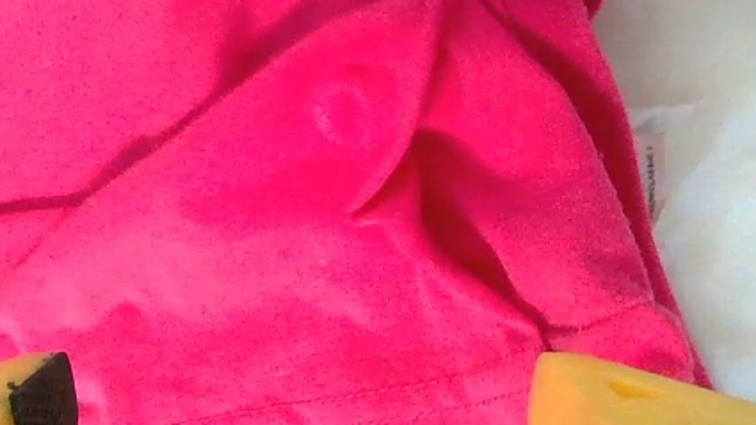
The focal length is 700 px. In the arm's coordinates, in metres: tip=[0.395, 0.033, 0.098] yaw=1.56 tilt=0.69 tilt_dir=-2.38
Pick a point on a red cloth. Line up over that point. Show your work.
Red cloth: at (164, 54)
Where the gripper would land: (456, 292)
Gap right in the image ~ -0.089 m
Gap up in the image ~ 0.058 m
Image right, in the arm's axes = (cos(yaw), sin(yaw)) = (cos(1.56), sin(1.56)) = (0.011, 1.000)
Image up, in the arm's axes = (-sin(yaw), cos(yaw)) = (-1.000, 0.011)
Move = gap right * image right + gap up * image up = -0.089 * (0.011, 1.000) + 0.058 * (-1.000, 0.011) = (-0.059, -0.088) m
New position = tip + move = (0.395, 0.033) + (-0.059, -0.088) = (0.336, -0.055) m
Length of the move = sqrt((-0.059)**2 + (-0.088)**2) = 0.106 m
Lined up already (within 0.02 m)? 0.106 >= 0.02, so no
